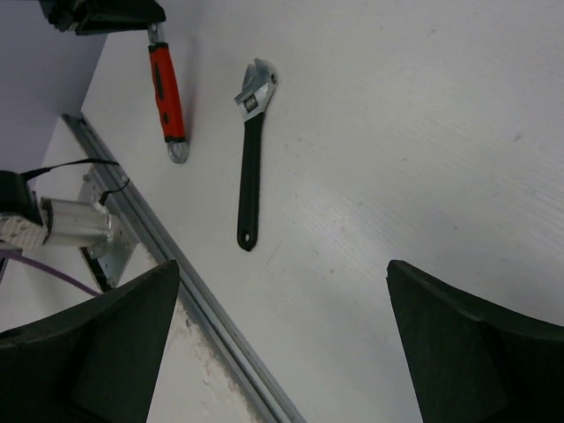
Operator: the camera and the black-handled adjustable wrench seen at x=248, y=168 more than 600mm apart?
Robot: no
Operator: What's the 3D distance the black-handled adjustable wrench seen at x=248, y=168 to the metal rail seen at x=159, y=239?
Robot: 175mm
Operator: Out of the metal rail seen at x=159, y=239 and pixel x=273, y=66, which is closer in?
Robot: pixel x=273, y=66
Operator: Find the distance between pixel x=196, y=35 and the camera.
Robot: 432mm
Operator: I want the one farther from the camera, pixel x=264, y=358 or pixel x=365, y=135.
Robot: pixel x=264, y=358
